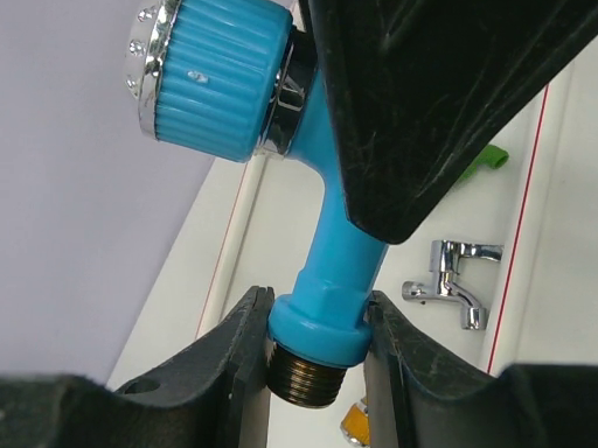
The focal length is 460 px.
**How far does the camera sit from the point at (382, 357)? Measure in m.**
Close to 0.086 m.

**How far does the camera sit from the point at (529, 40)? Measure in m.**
Close to 0.075 m.

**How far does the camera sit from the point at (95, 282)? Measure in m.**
Close to 0.706 m.

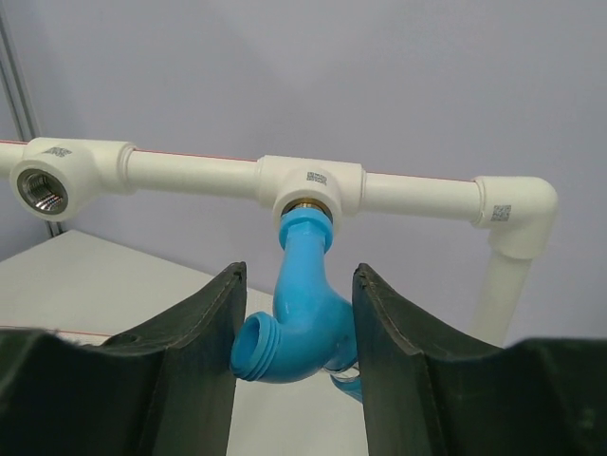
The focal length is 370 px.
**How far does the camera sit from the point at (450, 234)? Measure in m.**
Close to 0.546 m.

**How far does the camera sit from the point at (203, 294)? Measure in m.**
Close to 0.108 m.

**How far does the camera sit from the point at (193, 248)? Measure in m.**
Close to 0.781 m.

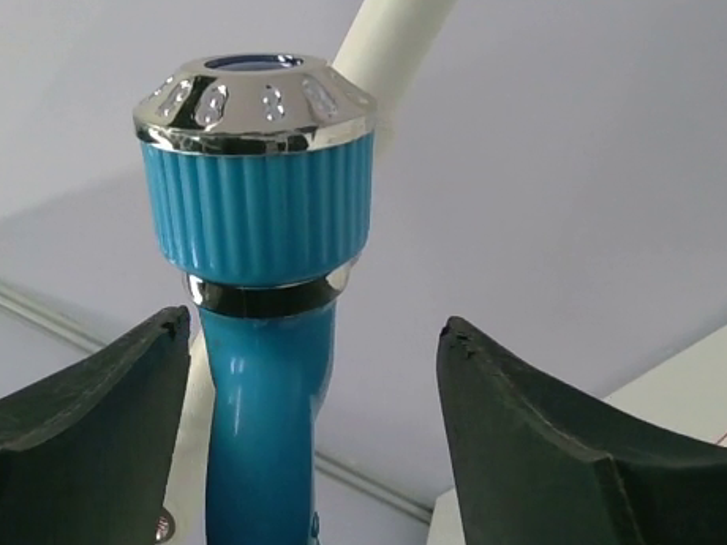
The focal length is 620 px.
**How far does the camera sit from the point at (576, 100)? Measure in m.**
Close to 0.472 m.

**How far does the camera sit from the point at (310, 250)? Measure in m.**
Close to 0.095 m.

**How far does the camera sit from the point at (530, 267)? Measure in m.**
Close to 0.605 m.

